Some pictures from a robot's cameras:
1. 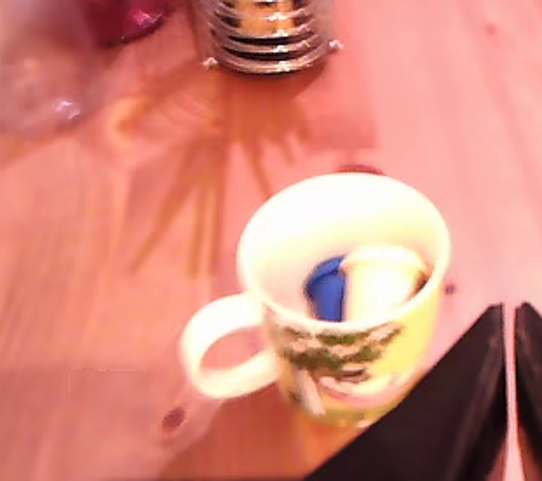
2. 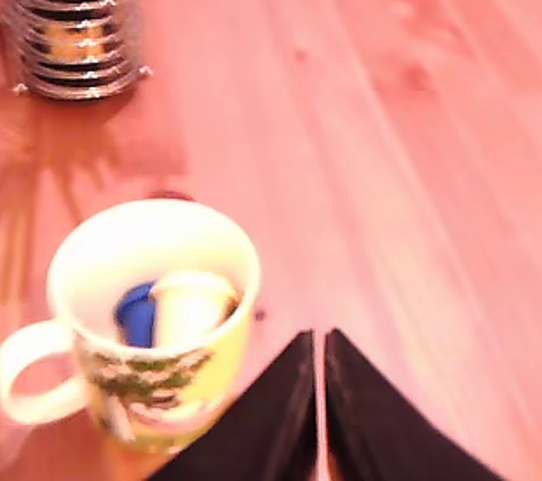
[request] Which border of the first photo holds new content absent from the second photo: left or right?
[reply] Left
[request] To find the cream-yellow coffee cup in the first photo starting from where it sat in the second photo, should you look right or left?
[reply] Right
